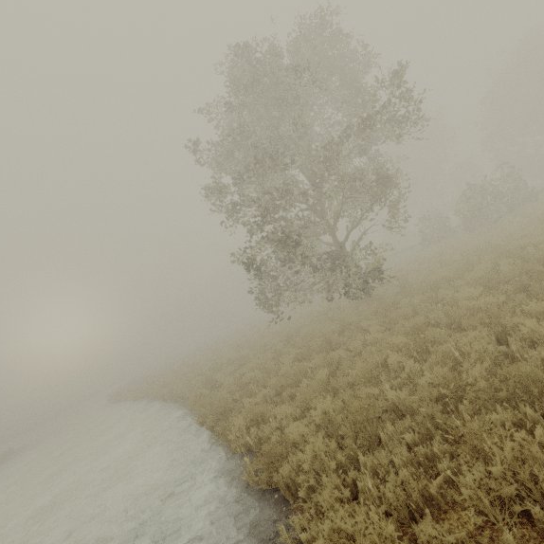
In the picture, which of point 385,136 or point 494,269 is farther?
point 385,136

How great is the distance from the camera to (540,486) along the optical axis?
2.82 meters

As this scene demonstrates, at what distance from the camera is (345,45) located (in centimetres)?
1405

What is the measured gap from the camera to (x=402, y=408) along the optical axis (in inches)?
206

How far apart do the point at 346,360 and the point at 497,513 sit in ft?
17.1

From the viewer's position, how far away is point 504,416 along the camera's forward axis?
366 centimetres

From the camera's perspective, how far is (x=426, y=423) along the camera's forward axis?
13.5ft

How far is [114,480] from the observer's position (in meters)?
10.1

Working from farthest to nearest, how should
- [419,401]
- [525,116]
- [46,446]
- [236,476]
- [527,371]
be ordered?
1. [525,116]
2. [46,446]
3. [236,476]
4. [419,401]
5. [527,371]

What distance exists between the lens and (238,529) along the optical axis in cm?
474

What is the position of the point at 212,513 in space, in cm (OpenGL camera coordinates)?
(-104, -427, -553)

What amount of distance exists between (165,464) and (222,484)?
12.3ft

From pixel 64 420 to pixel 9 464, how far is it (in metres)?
22.7

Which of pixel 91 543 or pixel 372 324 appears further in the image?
pixel 372 324

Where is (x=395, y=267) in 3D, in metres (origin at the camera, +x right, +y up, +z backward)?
(10.27, 0.37, -24.81)

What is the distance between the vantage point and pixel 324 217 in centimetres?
1598

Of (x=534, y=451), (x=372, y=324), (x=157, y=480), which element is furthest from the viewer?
(x=372, y=324)

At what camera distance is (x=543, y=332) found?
15.0 ft
